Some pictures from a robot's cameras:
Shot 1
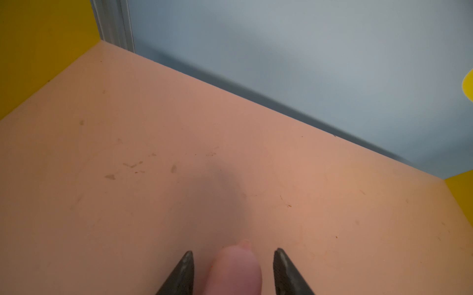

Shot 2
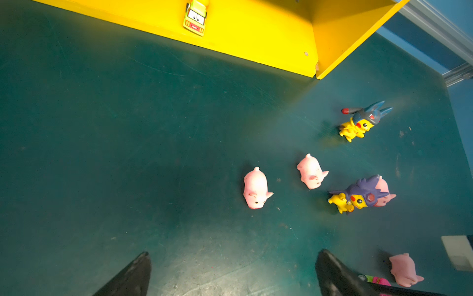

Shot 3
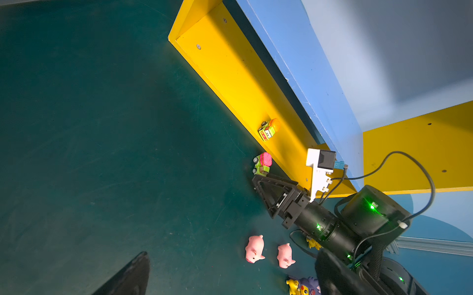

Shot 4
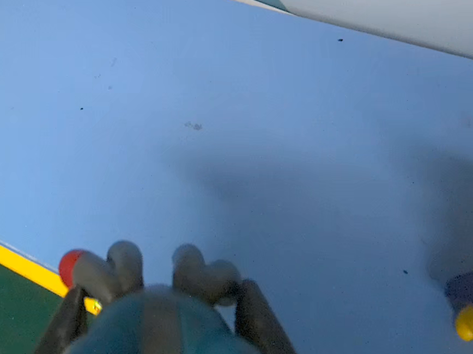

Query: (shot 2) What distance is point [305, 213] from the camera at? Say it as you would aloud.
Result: two hundred forty-eight millimetres
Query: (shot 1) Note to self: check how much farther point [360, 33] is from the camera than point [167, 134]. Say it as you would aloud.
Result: eighty millimetres
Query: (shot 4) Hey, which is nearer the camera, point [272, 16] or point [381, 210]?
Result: point [381, 210]
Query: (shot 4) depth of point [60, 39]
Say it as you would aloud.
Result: two hundred twenty millimetres
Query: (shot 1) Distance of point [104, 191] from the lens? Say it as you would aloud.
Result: one hundred six millimetres
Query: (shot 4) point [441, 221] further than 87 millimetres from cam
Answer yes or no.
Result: yes
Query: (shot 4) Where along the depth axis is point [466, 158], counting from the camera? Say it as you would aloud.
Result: two hundred thirty millimetres
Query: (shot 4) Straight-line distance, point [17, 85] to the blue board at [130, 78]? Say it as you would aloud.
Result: seventy-two millimetres
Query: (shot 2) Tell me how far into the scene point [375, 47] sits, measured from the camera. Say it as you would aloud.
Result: four hundred thirty-eight millimetres
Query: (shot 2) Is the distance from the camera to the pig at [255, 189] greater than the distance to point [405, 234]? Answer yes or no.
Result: no
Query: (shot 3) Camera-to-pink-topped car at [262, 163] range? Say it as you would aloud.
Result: three hundred forty-five millimetres
